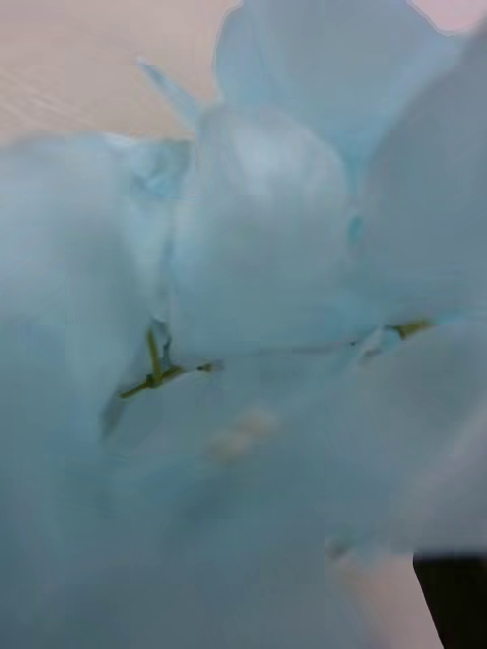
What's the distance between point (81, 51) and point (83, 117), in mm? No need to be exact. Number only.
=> 19
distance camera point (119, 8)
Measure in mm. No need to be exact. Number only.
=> 119
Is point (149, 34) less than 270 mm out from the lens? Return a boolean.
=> True
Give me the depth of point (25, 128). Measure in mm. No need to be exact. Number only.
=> 113
